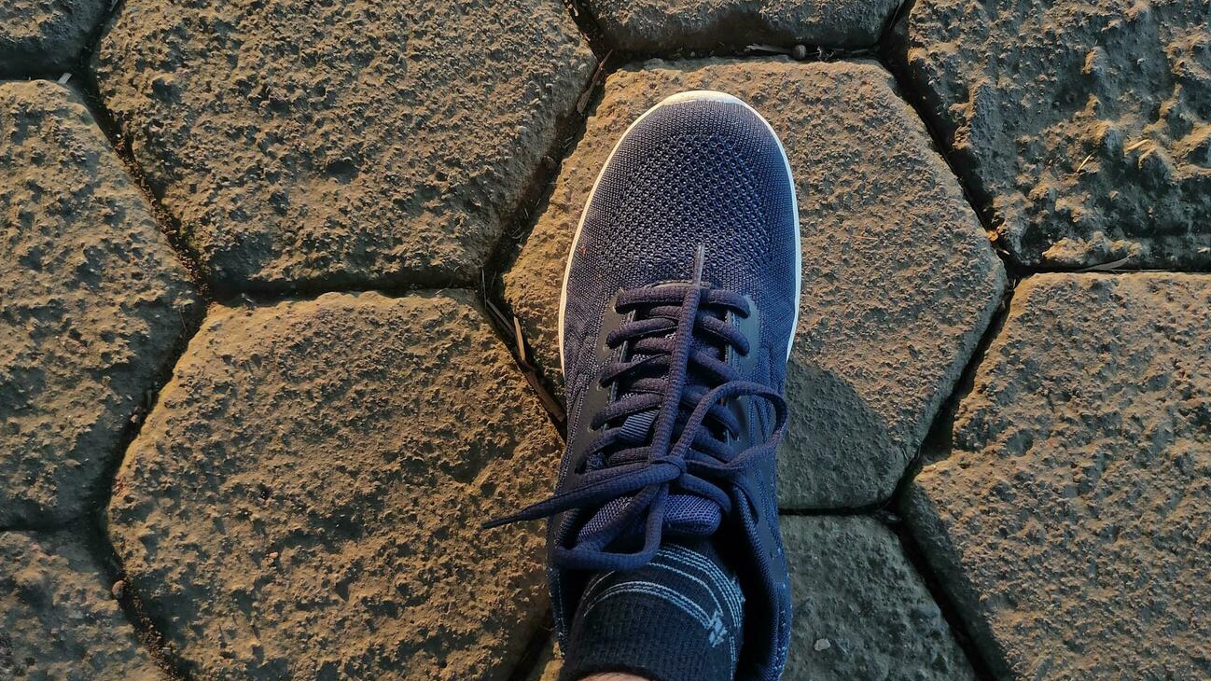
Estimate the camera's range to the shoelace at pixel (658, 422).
18.3 in
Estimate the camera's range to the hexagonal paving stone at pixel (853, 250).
20.1 in
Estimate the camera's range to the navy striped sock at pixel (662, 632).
16.2 in
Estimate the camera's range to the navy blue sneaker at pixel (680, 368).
18.7 in
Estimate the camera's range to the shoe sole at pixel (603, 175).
20.0 in
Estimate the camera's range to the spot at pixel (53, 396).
19.9 in
